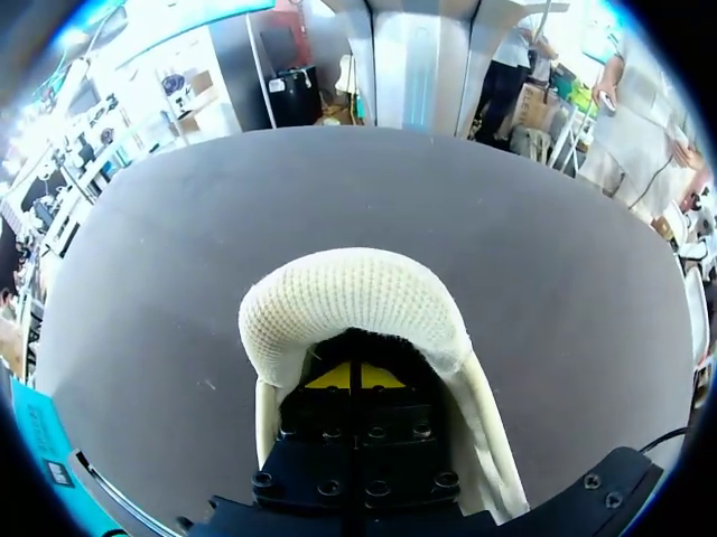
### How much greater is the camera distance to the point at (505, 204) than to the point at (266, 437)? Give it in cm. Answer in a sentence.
The camera's distance to the point at (505, 204) is greater than its distance to the point at (266, 437) by 13.3 cm.

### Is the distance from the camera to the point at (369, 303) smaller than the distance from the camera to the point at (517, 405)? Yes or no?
Yes

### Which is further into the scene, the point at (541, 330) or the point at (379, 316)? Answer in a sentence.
Checking the point at (541, 330) against the point at (379, 316), the farther from the camera turns out to be the point at (541, 330).

